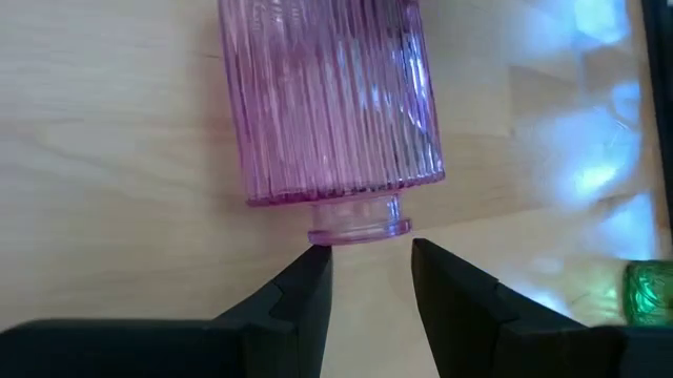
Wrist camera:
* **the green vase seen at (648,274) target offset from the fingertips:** 25.8 cm to the right, then 11.2 cm down, then 15.5 cm forward
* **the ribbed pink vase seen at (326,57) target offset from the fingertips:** 1.4 cm to the left, then 5.8 cm up, then 0.5 cm forward
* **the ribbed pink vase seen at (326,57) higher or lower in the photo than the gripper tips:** higher
